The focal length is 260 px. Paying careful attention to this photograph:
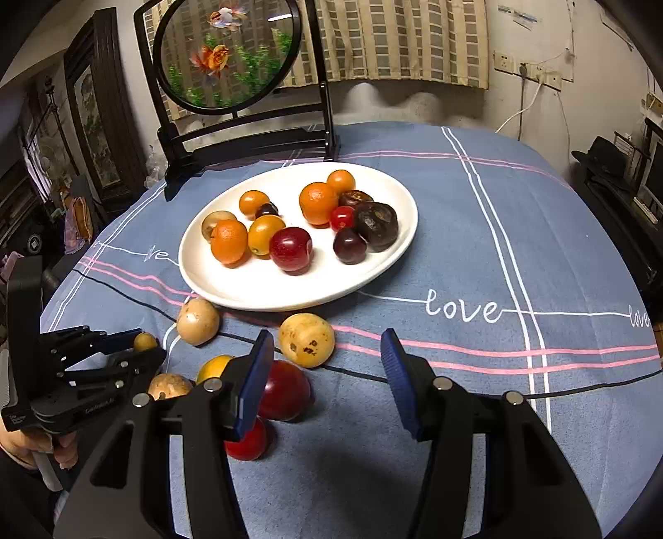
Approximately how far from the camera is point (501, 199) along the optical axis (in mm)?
261

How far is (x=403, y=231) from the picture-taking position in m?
0.232

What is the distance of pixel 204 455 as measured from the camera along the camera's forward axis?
0.149 feet

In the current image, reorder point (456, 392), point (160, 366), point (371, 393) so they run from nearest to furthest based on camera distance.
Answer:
1. point (456, 392)
2. point (371, 393)
3. point (160, 366)

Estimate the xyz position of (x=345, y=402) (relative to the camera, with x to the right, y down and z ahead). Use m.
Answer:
(0.011, 0.087, 0.152)

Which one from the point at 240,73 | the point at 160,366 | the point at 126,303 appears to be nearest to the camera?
the point at 160,366

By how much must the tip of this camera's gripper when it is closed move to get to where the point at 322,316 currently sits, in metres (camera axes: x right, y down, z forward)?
(-0.006, 0.001, 0.075)

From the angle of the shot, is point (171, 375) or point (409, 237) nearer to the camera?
point (171, 375)

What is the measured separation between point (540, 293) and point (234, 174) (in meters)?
0.503

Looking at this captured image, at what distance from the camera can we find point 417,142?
40.5 centimetres

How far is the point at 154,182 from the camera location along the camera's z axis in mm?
1050

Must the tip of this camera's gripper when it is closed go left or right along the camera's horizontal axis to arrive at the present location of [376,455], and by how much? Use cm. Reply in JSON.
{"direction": "right", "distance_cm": 2.8}

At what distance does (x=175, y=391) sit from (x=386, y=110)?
108.7cm

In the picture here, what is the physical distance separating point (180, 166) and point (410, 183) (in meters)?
0.476

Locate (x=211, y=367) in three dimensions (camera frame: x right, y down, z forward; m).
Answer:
(-0.077, 0.064, 0.148)

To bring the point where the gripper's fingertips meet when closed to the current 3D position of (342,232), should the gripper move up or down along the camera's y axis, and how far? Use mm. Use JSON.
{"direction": "up", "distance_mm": 70}

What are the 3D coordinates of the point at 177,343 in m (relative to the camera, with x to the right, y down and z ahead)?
(-0.139, 0.067, 0.199)

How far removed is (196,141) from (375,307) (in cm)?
138.8

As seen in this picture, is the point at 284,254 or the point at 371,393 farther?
the point at 284,254

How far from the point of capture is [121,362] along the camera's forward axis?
5.56 inches

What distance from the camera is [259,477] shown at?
0.395 ft

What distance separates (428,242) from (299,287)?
13.2 centimetres

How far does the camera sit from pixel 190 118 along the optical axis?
1.027m

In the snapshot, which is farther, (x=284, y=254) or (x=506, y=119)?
(x=506, y=119)

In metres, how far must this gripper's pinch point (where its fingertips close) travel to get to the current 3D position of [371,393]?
0.058

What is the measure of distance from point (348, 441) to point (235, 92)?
0.510 m

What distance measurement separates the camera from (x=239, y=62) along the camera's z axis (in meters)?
0.309
